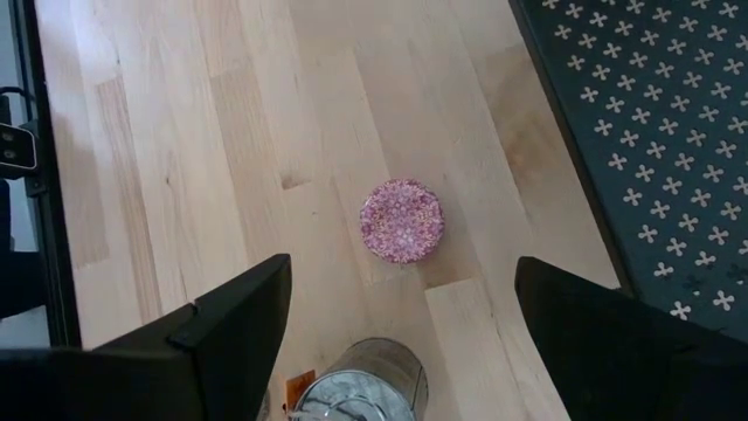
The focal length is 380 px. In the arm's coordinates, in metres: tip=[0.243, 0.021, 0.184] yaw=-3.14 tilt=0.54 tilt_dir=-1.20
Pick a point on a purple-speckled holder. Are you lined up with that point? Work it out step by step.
Purple-speckled holder: pixel (401, 212)
Going straight down, the gripper lands at: (438, 266)
Gap right in the picture: about -0.024 m
Gap up in the picture: about 0.039 m
Picture right, in the arm's axes = (cos(yaw), sin(yaw)) = (cos(-3.14), sin(-3.14)) = (-1.000, -0.002)
Picture up, in the arm's axes = (-sin(yaw), cos(yaw)) = (0.002, -1.000)
Move = gap right * picture right + gap up * picture up = -0.024 * (-1.000, -0.002) + 0.039 * (0.002, -1.000) = (0.024, -0.039) m
Target = tip + move = (0.243, 0.021) + (0.024, -0.039) = (0.267, -0.018) m
Length of the move = sqrt(0.024^2 + (-0.039)^2) = 0.046 m
Lined up (within 0.02 m)? 0.046 >= 0.02, so no
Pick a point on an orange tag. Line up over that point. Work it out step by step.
Orange tag: pixel (297, 385)
Going straight down, the gripper lands at: (438, 266)
Gap right in the picture: about -0.087 m
Gap up in the picture: about -0.075 m
Picture right, in the arm's axes = (cos(yaw), sin(yaw)) = (cos(-3.14), sin(-3.14)) = (-1.000, -0.002)
Picture up, in the arm's axes = (-sin(yaw), cos(yaw)) = (0.002, -1.000)
Move = gap right * picture right + gap up * picture up = -0.087 * (-1.000, -0.002) + (-0.075) * (0.002, -1.000) = (0.087, 0.075) m
Target = tip + move = (0.243, 0.021) + (0.087, 0.075) = (0.330, 0.096) m
Length of the move = sqrt(0.087^2 + 0.075^2) = 0.115 m
Lined up before moving (within 0.02 m)? 0.115 >= 0.02, so no
